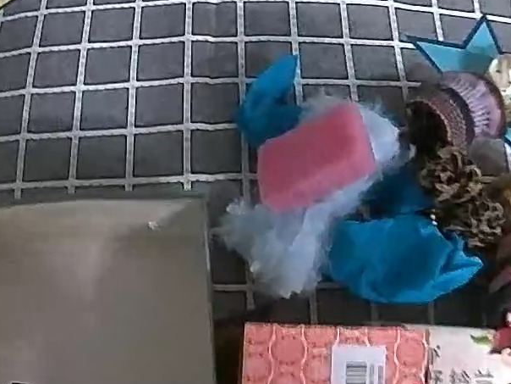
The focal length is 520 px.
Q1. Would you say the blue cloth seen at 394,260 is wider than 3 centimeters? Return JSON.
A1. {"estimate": true}

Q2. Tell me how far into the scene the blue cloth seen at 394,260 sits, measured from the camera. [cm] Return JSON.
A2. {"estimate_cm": 29.8}

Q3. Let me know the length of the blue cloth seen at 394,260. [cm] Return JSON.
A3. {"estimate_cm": 9.1}

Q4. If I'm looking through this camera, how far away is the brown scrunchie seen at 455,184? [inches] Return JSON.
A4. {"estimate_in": 11.5}

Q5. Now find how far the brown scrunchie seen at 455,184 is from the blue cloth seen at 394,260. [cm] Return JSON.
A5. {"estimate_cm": 5.8}

